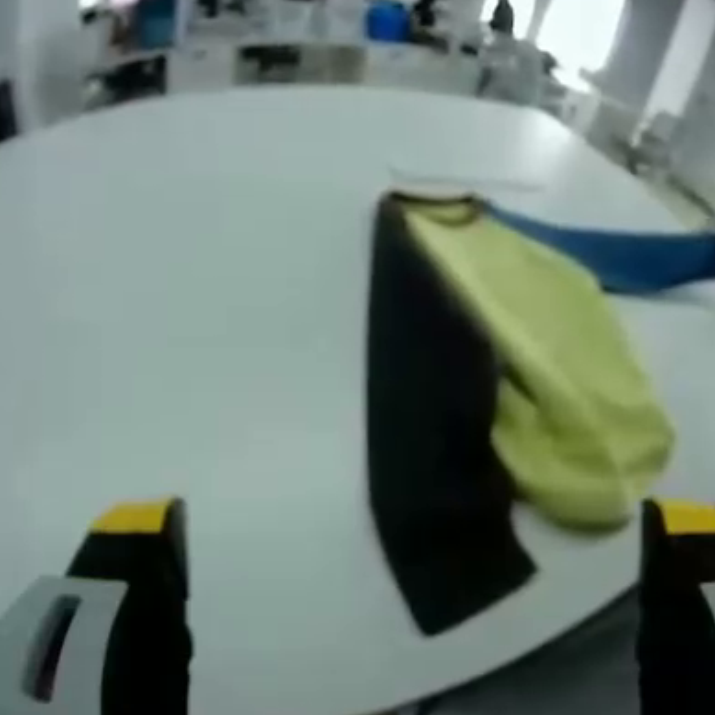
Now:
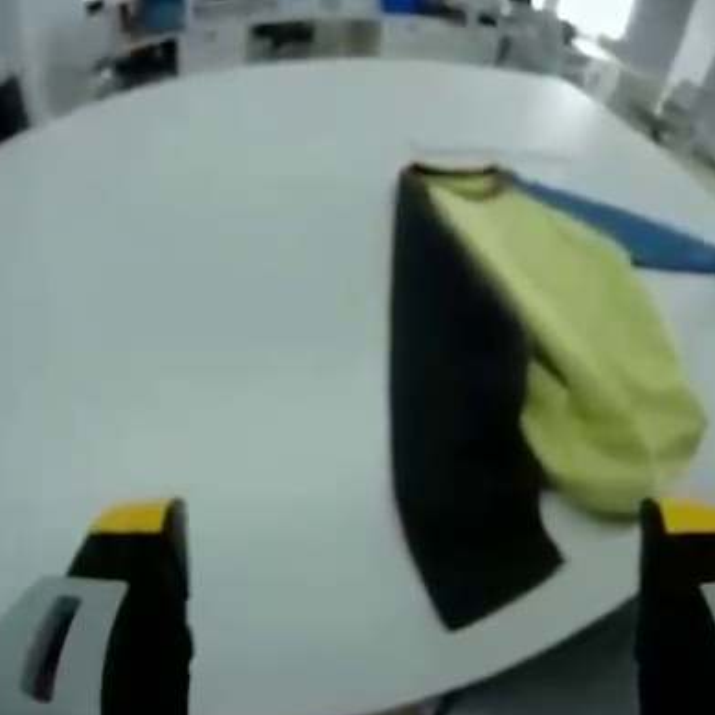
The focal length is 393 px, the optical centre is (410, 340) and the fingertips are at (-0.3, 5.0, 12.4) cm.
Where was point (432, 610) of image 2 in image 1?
[409, 616]
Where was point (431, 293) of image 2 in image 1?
[406, 314]
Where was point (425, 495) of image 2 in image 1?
[400, 505]
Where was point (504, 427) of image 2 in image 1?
[476, 441]
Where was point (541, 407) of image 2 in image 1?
[511, 422]
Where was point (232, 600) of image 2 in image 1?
[225, 605]
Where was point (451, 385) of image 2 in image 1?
[425, 401]
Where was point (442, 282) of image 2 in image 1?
[417, 304]
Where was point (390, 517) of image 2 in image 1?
[367, 526]
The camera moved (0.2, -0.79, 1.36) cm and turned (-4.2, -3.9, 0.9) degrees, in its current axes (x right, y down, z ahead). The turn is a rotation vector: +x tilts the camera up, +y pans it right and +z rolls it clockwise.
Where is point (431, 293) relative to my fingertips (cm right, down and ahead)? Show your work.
Same point in image 1: (406, 314)
Lens distortion: small
With the camera's turn undone = (406, 314) rotated by (4.2, 3.9, -0.9) degrees = (432, 285)
Parallax in y = 285 − 293 = -8 px, too small to triangulate
Estimated depth ≈ 32.7 cm
Right of the camera = (x − centre x) × depth / focal length = (431 − 410) × 32.7 / 393 = 1.7 cm
Down from the camera = (y − centre y) × depth / focal length = (293 − 340) × 32.7 / 393 = -3.9 cm
From the fingertips = (right, down, depth) − fingertips = (1.7, -3.9, 32.7) − (-0.3, 5.0, 12.4) = (2.0, -8.9, 20.3) cm
Between the fingers? no
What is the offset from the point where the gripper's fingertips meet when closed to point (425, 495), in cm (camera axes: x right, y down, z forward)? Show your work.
Same point in image 1: (400, 505)
Lens distortion: too large to triangulate
Estimated depth ≈ 23.3 cm
Right of the camera ≈ 0.9 cm
Down from the camera ≈ 9.7 cm
From the fingertips = (right, down, depth) − fingertips = (0.9, 9.7, 23.3) − (-0.3, 5.0, 12.4) = (1.2, 4.7, 10.9) cm
Between the fingers? no
